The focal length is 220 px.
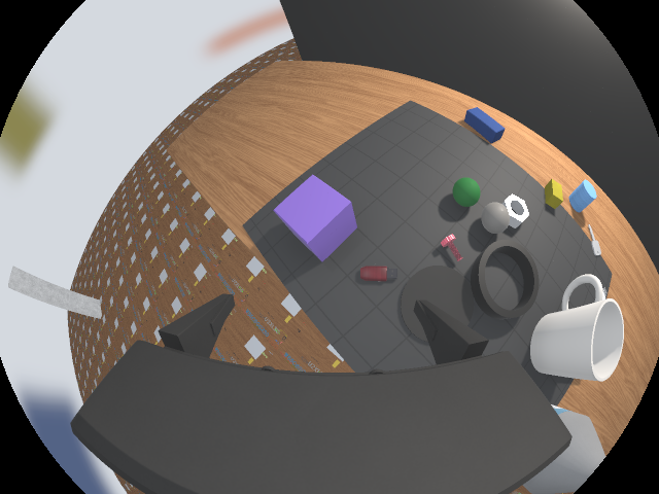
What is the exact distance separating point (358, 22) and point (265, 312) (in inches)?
51.30

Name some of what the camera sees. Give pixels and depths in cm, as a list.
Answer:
- plug (378, 273): 23.9 cm
- bolt (451, 246): 22.5 cm
- nut (517, 209): 22.1 cm
- ball (466, 191): 22.0 cm
- block (318, 216): 21.8 cm

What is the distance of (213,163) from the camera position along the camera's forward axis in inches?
16.20

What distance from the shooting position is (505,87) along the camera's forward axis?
0.313 m

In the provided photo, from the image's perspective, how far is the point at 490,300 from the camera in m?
0.181

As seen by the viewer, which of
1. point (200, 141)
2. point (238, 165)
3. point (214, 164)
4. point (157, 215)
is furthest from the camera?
point (157, 215)

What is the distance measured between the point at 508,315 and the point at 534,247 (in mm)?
122

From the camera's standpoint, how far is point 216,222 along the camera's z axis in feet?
4.504

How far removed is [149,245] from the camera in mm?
1522

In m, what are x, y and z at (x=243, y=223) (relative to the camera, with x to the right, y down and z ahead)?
(-0.136, -0.037, 0.321)

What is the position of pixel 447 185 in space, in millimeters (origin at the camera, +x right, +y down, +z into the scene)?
(167, -87, 266)

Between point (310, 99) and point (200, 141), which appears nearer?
point (310, 99)

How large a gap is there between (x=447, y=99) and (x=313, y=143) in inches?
12.28

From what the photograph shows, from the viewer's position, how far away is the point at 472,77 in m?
0.363

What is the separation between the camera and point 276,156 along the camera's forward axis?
363mm

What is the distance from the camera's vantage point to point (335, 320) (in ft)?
0.778

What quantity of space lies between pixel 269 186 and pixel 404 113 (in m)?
0.285

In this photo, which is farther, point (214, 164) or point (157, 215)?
point (157, 215)
